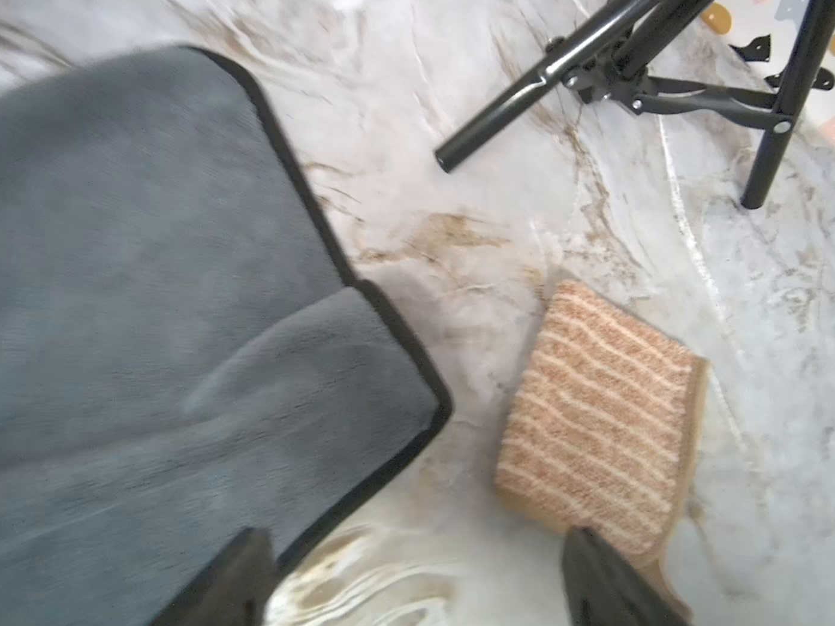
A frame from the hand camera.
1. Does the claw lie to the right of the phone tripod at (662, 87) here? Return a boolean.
False
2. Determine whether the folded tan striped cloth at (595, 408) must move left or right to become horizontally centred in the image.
Left.
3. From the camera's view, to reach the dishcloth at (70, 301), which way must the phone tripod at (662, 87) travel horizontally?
Left.
